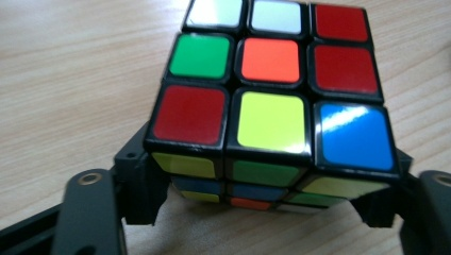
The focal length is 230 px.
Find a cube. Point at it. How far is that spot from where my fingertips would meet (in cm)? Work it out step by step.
Where the fingertips would meet: pixel (245, 131), depth ≈ 11.2 cm
Cube: pixel (185, 134), depth ≈ 4.9 cm
Ahead = object depth - fingertip depth = 4.9 - 11.2 = -6.3 cm
Right of the fingertips ≈ -1.8 cm
Down from the fingertips ≈ 0.0 cm
Total distance = √(ahead² + right² + down²) = √((-6.3)² + (-1.8)² + 0.0²) = 6.6 cm
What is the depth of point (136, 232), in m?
0.094
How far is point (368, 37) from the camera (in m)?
0.060
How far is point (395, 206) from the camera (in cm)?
6.2
